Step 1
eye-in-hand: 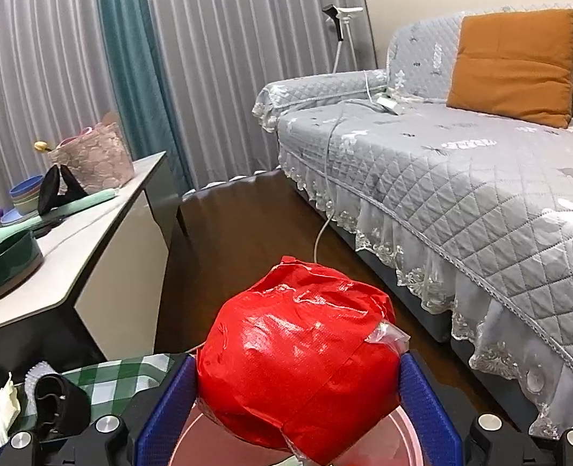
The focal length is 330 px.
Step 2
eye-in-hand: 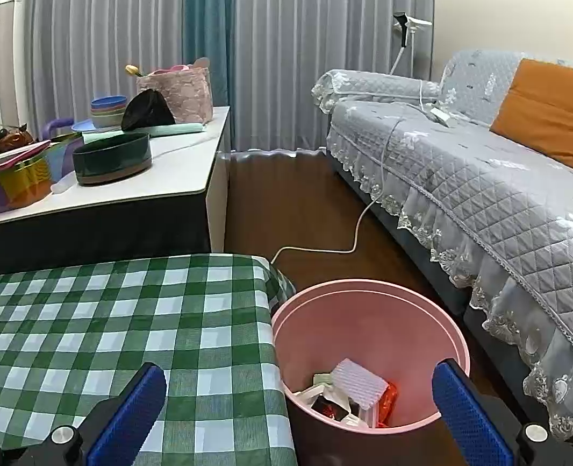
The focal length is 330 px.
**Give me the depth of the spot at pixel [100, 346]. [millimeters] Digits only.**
301

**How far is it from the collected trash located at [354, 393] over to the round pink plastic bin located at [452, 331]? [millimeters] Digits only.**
184

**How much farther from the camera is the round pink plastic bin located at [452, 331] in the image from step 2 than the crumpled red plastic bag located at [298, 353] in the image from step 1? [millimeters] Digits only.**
272

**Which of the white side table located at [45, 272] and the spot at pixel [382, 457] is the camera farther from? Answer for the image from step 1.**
white side table located at [45, 272]

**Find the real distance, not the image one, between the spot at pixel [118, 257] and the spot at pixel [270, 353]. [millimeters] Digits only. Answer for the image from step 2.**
289

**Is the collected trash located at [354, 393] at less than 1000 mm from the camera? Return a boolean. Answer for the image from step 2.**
True

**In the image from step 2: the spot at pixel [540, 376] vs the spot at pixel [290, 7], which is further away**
spot at pixel [290, 7]

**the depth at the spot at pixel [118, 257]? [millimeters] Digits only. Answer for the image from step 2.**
447

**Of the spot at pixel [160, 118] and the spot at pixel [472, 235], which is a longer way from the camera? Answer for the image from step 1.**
spot at pixel [160, 118]

